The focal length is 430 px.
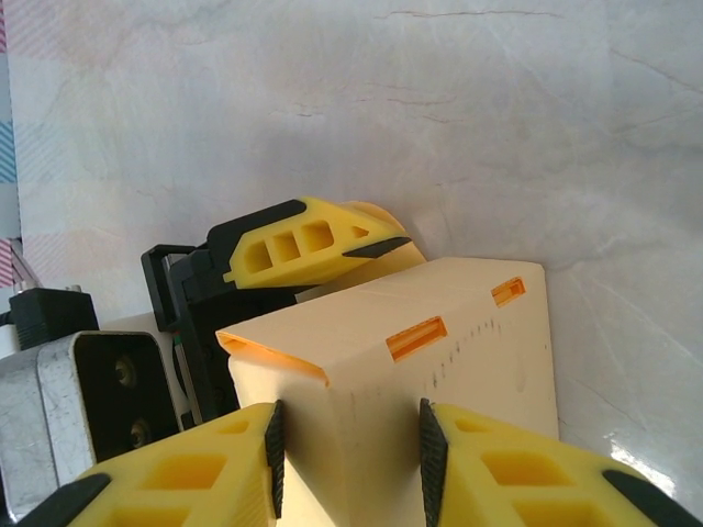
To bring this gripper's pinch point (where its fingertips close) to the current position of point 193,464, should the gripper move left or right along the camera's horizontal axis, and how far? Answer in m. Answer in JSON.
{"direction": "left", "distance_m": 0.027}

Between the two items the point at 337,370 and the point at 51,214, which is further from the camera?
the point at 51,214

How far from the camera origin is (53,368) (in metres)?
0.10

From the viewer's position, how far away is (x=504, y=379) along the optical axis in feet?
0.40

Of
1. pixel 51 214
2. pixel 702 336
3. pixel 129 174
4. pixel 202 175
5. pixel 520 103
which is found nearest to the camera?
pixel 702 336

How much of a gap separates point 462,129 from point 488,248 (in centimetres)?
4.5

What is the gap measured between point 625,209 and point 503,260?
4.1cm

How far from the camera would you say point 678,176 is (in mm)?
120

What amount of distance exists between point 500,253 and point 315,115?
108mm

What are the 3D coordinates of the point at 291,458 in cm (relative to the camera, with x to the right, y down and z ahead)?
(-1.2, 4.2, 9.2)

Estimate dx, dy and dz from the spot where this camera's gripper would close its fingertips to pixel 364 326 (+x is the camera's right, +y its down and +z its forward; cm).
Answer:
(0.3, -2.1, 0.6)

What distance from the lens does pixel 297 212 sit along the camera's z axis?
0.15m

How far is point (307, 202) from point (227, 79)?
131 millimetres

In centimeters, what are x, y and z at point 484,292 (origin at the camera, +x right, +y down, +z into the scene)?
(3.8, 0.8, 11.9)

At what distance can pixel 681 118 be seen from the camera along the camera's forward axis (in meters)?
0.12

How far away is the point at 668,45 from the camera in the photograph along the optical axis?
116 millimetres

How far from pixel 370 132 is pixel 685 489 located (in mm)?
165

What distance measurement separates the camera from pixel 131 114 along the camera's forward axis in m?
0.33

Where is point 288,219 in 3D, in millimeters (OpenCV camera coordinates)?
(-21, -17, 155)

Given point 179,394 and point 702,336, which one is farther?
point 179,394

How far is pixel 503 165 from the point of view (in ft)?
0.49

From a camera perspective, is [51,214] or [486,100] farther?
[51,214]

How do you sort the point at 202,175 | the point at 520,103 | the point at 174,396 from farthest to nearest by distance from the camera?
the point at 202,175
the point at 174,396
the point at 520,103

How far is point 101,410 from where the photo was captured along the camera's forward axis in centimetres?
10.6

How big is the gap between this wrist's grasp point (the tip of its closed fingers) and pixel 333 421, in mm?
14

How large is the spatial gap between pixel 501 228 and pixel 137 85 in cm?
28.6

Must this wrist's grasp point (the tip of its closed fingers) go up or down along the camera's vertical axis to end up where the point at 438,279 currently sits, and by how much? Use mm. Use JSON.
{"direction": "up", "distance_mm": 31}
